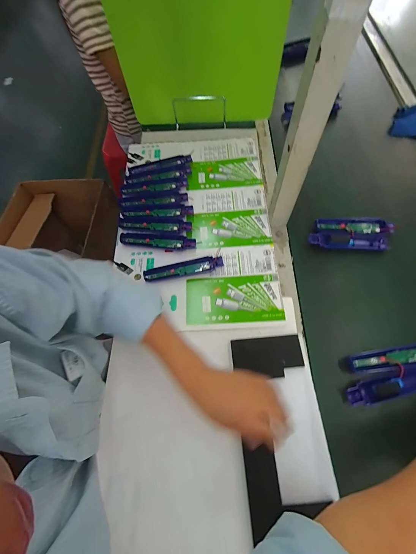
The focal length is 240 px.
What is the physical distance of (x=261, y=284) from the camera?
521mm

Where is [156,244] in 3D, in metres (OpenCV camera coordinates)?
(-0.117, -0.075, 0.553)

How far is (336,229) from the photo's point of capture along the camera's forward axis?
0.570 metres

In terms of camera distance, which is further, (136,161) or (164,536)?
(136,161)

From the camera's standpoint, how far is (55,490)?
236 millimetres

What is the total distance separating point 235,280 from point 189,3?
2.268 ft

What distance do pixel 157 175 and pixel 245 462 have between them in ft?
2.164

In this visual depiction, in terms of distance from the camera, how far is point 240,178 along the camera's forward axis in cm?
64.1

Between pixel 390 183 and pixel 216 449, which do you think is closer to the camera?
pixel 216 449

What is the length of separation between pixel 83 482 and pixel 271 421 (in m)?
0.240

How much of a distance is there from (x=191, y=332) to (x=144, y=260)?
198 millimetres

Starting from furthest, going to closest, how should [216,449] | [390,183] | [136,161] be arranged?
[390,183] → [136,161] → [216,449]

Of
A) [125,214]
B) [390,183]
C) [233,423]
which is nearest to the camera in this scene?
[233,423]

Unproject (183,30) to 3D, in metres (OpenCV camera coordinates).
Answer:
(-0.069, -0.686, 0.674)

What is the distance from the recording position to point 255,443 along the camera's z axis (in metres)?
0.342

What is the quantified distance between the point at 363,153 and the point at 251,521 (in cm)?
95.6

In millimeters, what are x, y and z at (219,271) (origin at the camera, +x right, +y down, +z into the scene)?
(26, -13, 537)

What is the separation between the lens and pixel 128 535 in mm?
367

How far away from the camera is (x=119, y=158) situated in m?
1.133

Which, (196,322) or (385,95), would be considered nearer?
(196,322)

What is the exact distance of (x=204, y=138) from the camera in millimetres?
718

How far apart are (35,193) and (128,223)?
0.755 metres

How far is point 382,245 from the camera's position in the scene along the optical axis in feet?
1.782
